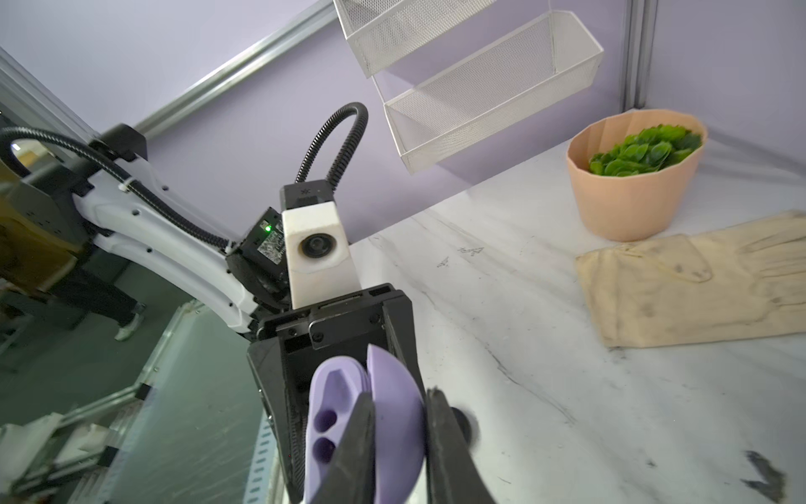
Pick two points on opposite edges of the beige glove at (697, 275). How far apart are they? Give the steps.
Physical size ~ 13.0 cm
Opposite edges: (690, 236), (710, 341)
Size in the image = sqrt((710 - 690)**2 + (341 - 236)**2) = 107 px
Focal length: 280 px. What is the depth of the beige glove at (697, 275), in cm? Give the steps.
Depth = focal length * physical size / size in the image = 280 * 13.0 / 107 = 34.0 cm
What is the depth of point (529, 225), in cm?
49.9
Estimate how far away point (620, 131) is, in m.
0.405
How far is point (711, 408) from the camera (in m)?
0.265
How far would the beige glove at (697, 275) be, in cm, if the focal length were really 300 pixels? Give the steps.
Depth = focal length * physical size / size in the image = 300 * 13.0 / 107 = 36.4 cm
